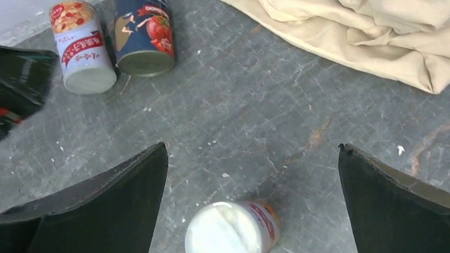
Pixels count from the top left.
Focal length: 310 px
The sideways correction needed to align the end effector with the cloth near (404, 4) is 140 mm to the right.
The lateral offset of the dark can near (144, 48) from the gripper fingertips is 132 mm to the left.
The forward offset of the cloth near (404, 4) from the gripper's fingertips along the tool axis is 179 mm.
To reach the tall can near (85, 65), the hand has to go left.
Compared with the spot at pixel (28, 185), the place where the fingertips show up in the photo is higher.
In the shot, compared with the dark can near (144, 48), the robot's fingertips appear lower.
